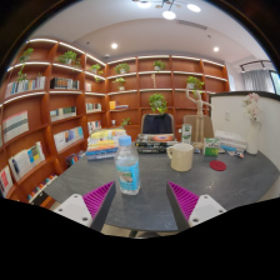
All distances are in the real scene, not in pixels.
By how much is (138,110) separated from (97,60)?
166.6 cm

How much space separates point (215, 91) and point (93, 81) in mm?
3059

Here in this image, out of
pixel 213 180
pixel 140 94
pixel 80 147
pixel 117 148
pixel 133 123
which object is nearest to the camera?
pixel 213 180

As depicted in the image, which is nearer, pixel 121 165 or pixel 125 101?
pixel 121 165

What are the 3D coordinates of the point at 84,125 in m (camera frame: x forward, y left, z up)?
(1.844, 1.054, 0.258)

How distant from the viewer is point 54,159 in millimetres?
1083

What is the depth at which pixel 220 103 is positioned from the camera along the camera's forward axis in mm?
962

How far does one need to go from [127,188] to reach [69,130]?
68.26 inches

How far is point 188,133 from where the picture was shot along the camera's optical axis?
0.561 meters

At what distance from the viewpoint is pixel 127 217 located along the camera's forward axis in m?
0.208

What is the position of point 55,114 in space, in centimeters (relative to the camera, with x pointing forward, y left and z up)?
(121.5, 126.4, 37.2)

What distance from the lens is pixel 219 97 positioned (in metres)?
0.967

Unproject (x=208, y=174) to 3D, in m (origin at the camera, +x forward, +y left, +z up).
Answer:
(0.334, -0.251, -0.130)

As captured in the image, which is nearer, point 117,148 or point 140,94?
point 117,148

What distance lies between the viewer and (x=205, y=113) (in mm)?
2238

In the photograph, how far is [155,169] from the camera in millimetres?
412

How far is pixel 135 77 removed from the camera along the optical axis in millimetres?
2381

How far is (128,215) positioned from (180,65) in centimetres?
291.0

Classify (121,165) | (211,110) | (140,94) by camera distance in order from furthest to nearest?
(140,94) > (211,110) > (121,165)

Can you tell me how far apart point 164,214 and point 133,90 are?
2.569 m

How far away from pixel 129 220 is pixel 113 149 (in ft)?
1.265

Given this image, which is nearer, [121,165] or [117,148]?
[121,165]

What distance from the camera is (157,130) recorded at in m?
1.180
